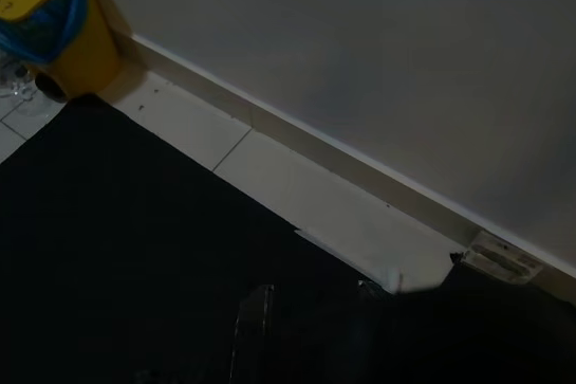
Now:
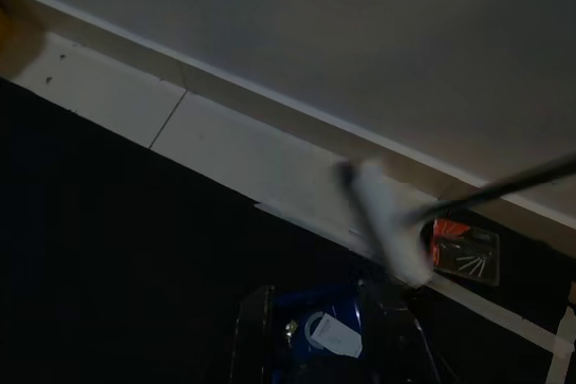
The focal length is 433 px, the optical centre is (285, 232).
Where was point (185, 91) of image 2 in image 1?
[250, 128]
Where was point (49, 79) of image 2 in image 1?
[141, 107]
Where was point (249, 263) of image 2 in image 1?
[282, 281]
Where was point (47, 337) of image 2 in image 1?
[96, 316]
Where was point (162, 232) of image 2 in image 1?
[210, 242]
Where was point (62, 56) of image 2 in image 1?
[156, 91]
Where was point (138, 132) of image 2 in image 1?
[206, 157]
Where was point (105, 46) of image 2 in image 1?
[192, 85]
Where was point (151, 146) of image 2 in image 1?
[214, 170]
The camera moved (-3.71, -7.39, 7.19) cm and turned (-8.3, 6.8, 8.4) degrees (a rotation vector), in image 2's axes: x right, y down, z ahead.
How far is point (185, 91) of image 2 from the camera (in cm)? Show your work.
Match in image 1: (250, 128)
Lens distortion: small
Without the rotation = (250, 128) rotated by (8.3, -6.8, -8.4) degrees = (174, 67)
Shift in y = 67 - 91 = -24 px
Pixels from centre = 67 - 232 = -165 px
Depth = (focal length × move down - pixels from centre × move ahead) / shift = (433 × (-7.39) - (-165) × 7.19) / (-24) = (-3199.87 - (-1186.35)) / (-24) = -2013.52 / (-24) = 83.9 cm
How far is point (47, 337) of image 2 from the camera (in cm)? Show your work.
Match in image 1: (96, 316)
Lens distortion: small
Without the rotation = (96, 316) rotated by (8.3, -6.8, -8.4) degrees = (47, 287)
Shift in y = 287 - 337 = -50 px
Pixels from centre = 287 - 232 = 55 px
Depth = (focal length × move down - pixels from centre × move ahead) / shift = (433 × (-7.39) - 55 × 7.19) / (-50) = (-3199.87 - 395.45) / (-50) = -3595.32 / (-50) = 71.9 cm
